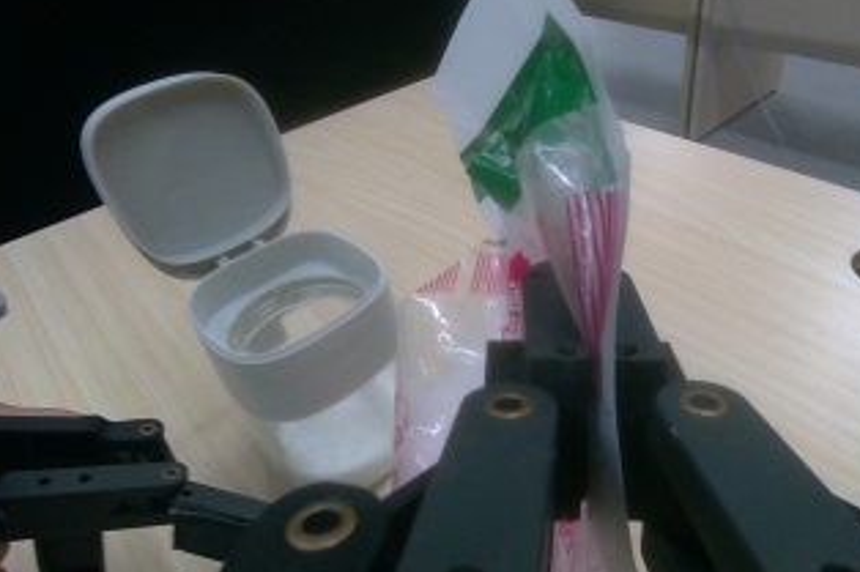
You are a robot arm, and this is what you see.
check: width of the lid < 3 centimetres?
Answer: no
